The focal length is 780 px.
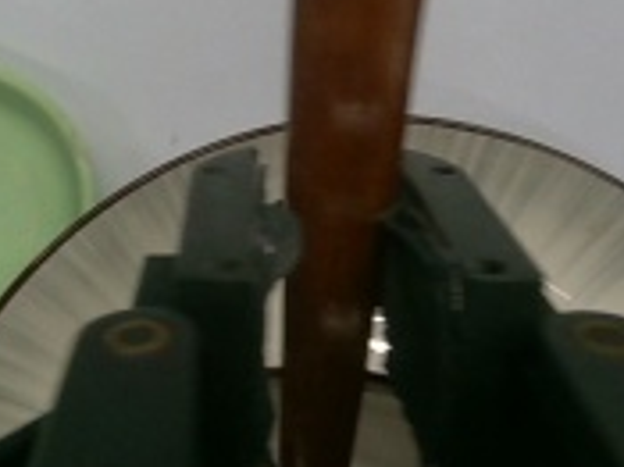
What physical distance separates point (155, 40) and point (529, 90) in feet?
0.314

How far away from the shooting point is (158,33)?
0.191 m

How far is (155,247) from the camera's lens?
0.510 ft

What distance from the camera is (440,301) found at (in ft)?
0.261

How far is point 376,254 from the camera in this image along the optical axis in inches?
3.76

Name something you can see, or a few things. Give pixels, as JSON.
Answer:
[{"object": "brown wooden handle", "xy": [365, 26]}]

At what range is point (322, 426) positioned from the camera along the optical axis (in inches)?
4.24

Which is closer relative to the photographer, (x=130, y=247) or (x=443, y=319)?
(x=443, y=319)

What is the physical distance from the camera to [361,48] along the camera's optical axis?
0.263 feet

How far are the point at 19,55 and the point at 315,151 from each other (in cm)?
12.8

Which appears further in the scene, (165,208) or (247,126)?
(247,126)

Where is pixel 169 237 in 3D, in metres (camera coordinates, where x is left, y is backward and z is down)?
(0.029, -0.156, 0.001)

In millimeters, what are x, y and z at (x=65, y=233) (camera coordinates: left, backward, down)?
(48, -147, 0)

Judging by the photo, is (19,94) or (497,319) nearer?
(497,319)

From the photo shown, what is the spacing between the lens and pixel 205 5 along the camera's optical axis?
0.637ft

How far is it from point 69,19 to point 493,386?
152mm

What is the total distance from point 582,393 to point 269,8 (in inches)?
5.91

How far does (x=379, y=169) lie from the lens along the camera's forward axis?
0.089m
